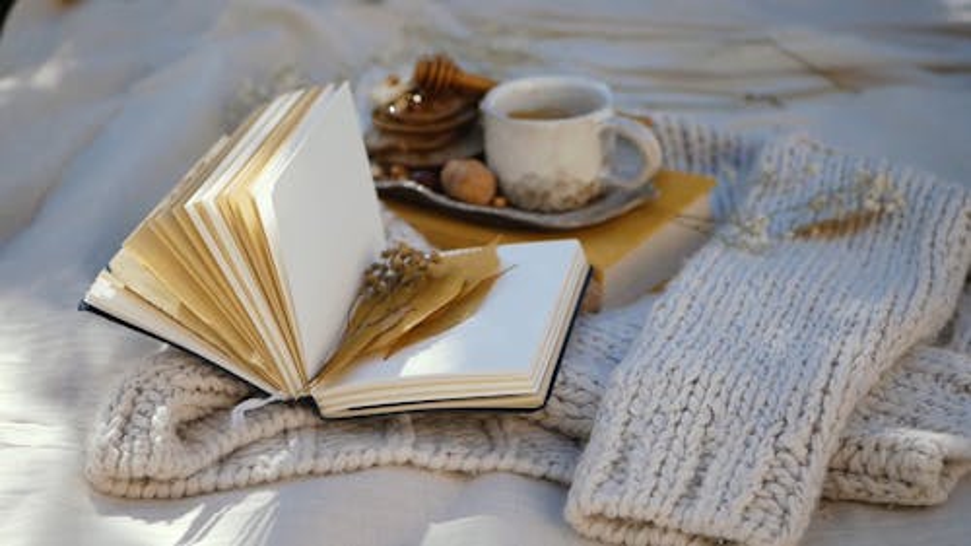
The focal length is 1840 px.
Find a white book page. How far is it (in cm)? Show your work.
Position in the image: (321, 224)
Edge pixels: (313, 375), (344, 84)
Size in the image = √((344 − 313)² + (375 − 84)²) = 293 px
True size ≈ 16.3 cm
Distance = focal length × true size ÷ size in the image = 1840 × 16.3 ÷ 293 = 102.4 cm
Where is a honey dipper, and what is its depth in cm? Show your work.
Position in the image: (447, 76)
Edge pixels: (414, 70), (494, 86)
Size in the image = √((494 − 414)² + (86 − 70)²) = 82 px
True size ≈ 5.5 cm
Distance = focal length × true size ÷ size in the image = 1840 × 5.5 ÷ 82 = 123.4 cm
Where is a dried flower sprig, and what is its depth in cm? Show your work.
Position in the image: (826, 212)
Edge pixels: (719, 238), (902, 193)
Size in the image = √((902 − 719)² + (238 − 193)²) = 188 px
True size ≈ 11.9 cm
Distance = focal length × true size ÷ size in the image = 1840 × 11.9 ÷ 188 = 116.5 cm
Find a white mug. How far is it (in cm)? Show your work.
Position in the image: (558, 140)
Edge pixels: (484, 127), (659, 160)
Size in the image = √((659 − 484)² + (160 − 127)²) = 178 px
True size ≈ 11.4 cm
Distance = focal length × true size ÷ size in the image = 1840 × 11.4 ÷ 178 = 117.8 cm
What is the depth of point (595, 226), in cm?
117.5
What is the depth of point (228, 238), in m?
0.966
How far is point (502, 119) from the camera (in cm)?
117.3
